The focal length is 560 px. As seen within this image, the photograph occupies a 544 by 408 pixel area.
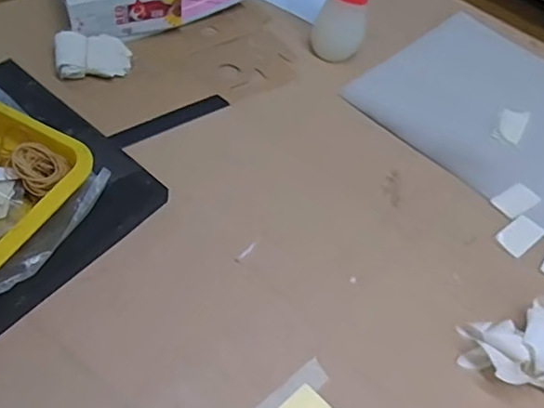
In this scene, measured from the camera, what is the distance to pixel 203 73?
0.737 m

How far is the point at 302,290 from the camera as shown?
0.581 meters

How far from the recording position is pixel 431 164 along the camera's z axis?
712 mm

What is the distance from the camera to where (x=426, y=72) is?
794 millimetres

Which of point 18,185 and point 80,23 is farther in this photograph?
point 80,23

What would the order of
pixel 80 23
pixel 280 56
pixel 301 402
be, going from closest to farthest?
1. pixel 301 402
2. pixel 80 23
3. pixel 280 56

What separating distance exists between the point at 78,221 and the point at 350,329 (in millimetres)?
284

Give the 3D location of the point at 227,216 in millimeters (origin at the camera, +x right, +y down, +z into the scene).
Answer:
(-50, 13, 610)

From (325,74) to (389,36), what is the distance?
147 mm

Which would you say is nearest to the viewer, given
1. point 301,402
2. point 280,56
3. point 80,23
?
point 301,402

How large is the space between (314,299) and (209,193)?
160mm

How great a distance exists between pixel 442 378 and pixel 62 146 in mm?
430

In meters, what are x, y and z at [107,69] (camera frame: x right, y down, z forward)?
(-0.211, -0.174, 0.695)

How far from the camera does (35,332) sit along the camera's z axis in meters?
0.498

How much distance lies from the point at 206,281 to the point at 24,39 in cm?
59.4

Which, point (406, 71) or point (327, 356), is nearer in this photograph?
point (327, 356)

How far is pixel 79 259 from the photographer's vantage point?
0.539m

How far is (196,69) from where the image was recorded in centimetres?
74.0

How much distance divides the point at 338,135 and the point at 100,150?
0.290 m

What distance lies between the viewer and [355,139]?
716 mm

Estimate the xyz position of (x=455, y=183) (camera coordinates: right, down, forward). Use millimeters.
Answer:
(206, -24, 698)

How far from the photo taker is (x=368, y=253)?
24.49 inches

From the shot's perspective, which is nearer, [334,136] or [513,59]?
[334,136]
